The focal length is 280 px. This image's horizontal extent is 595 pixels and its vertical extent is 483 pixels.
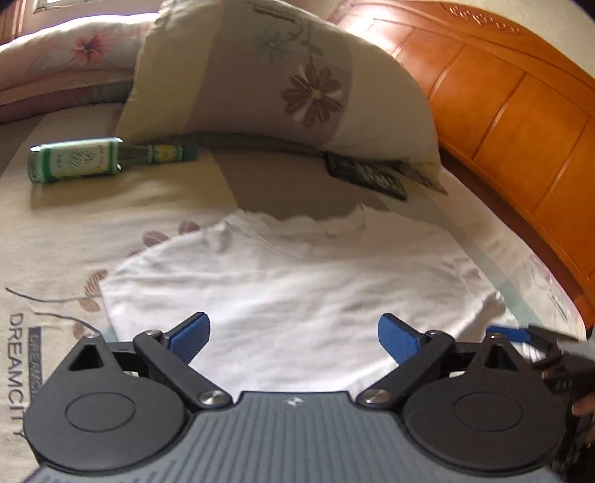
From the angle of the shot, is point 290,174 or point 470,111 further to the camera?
point 470,111

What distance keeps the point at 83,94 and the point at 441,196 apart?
823 mm

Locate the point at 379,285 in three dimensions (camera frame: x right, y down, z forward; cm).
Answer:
(8.9, 3.6, 27.8)

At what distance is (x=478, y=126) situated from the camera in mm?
667

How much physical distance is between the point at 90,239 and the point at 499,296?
0.519 m

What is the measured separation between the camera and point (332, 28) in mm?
401

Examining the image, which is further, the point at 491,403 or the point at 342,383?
the point at 342,383

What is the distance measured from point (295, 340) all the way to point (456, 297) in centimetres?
22.8

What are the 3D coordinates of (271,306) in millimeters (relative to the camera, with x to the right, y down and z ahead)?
(-19, 46, 225)

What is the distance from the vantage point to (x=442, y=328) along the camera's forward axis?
0.843ft

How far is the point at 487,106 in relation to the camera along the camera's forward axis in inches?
24.72

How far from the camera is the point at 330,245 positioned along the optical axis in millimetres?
304

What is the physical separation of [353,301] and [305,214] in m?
0.131

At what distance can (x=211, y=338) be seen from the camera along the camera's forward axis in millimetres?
189

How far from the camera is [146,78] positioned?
301mm

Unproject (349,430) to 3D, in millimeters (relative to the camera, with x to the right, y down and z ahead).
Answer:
(12, 39, 50)

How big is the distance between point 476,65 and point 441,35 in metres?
0.223

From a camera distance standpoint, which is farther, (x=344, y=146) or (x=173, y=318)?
(x=344, y=146)

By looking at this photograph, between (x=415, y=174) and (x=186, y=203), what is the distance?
19.25 inches

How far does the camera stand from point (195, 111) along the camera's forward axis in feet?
1.106

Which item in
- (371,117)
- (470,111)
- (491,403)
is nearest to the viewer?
(491,403)

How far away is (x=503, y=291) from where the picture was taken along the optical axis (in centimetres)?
35.9

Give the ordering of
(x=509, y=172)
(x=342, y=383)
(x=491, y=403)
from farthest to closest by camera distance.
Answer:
(x=509, y=172), (x=342, y=383), (x=491, y=403)
